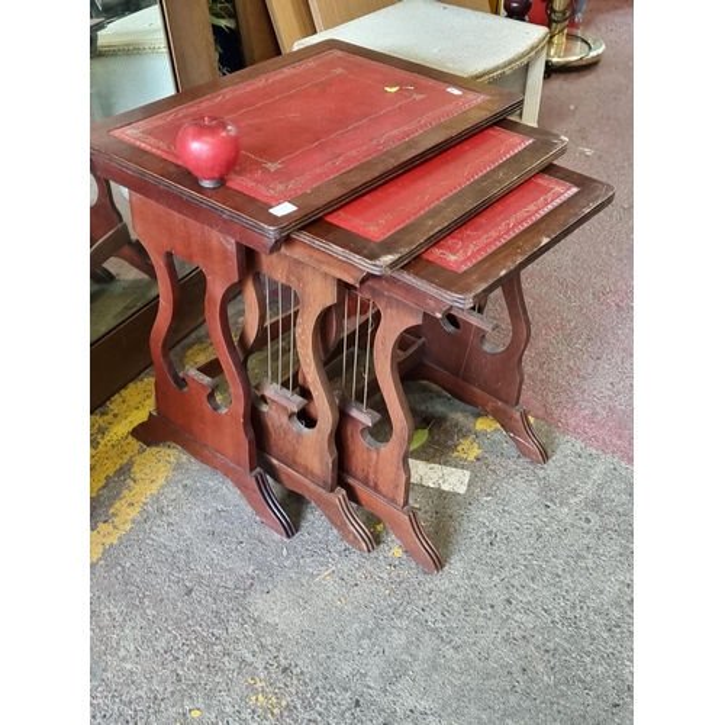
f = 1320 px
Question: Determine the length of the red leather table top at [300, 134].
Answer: 1.7 feet.

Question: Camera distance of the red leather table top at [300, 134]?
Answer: 5.2 feet.

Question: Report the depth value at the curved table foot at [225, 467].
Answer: 5.7 feet.

